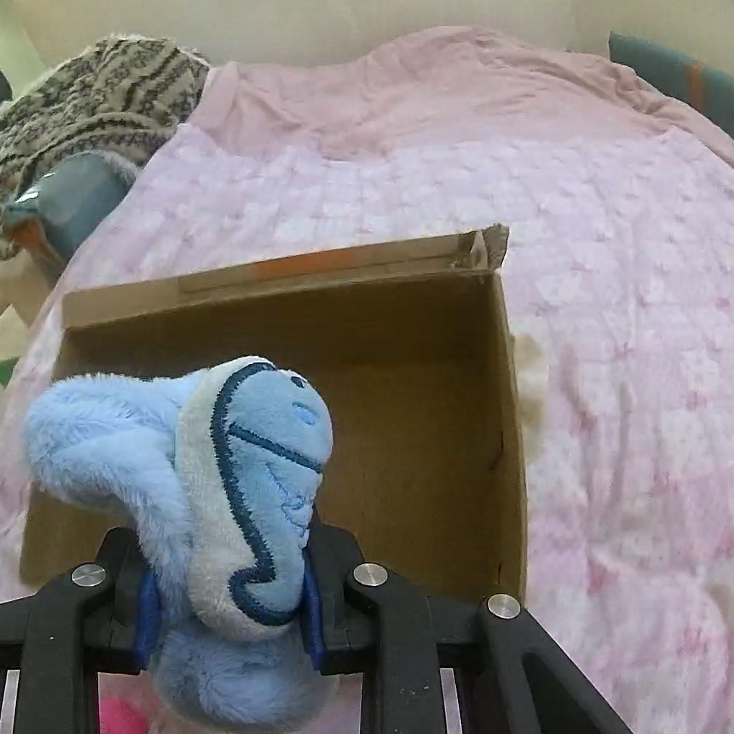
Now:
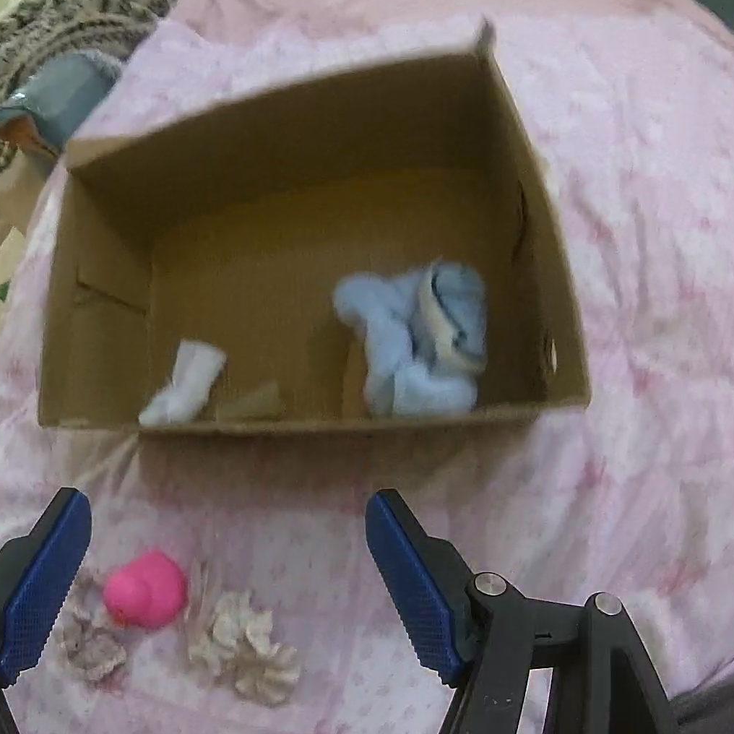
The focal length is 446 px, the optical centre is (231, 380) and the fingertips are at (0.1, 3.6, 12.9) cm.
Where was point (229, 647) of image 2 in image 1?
out of view
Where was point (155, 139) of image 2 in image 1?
[149, 318]
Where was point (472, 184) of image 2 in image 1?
[463, 380]
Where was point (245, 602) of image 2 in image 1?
out of view
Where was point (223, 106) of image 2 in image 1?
[216, 303]
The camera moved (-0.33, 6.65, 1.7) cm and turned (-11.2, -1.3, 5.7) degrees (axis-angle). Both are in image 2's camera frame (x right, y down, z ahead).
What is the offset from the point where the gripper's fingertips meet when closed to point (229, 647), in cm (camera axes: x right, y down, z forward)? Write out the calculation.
Match in image 1: out of view, so can't triangulate
Estimated depth ≈ 19.0 cm
Right of the camera ≈ -0.1 cm
Down from the camera ≈ 13.0 cm
Offset = (right, down, depth) - fingertips = (-0.1, 13.0, 19.0) - (0.1, 3.6, 12.9) = (-0.2, 9.4, 6.1) cm
Would the fingertips close on that exact spot? no
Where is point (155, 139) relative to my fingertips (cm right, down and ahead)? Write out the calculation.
Match in image 1: (149, 318)
Lens distortion: too large to triangulate
Estimated depth ≈ 25.2 cm
Right of the camera ≈ -4.9 cm
Down from the camera ≈ -15.4 cm
Offset = (right, down, depth) - fingertips = (-4.9, -15.4, 25.2) - (0.1, 3.6, 12.9) = (-5.0, -19.0, 12.3) cm
Would the fingertips close on that exact spot? no
